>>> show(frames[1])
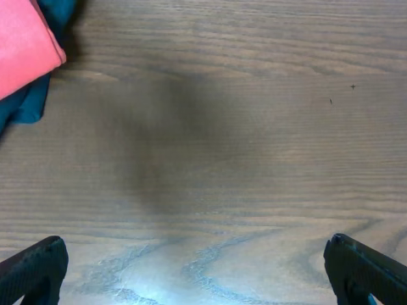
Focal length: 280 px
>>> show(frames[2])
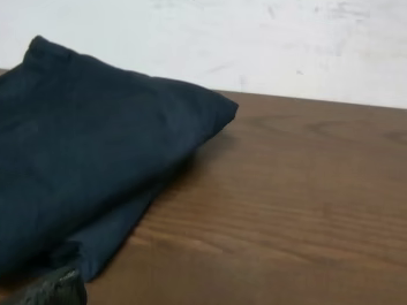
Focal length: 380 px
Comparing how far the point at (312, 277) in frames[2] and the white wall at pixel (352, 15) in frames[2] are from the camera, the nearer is the point at (312, 277) in frames[2].
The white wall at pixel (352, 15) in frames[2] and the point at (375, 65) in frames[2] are 3.4 in apart.
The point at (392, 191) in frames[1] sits 12.8 in from the camera.
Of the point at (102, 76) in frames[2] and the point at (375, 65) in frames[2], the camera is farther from the point at (375, 65) in frames[2].
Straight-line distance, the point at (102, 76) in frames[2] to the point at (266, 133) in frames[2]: 8.5 in.
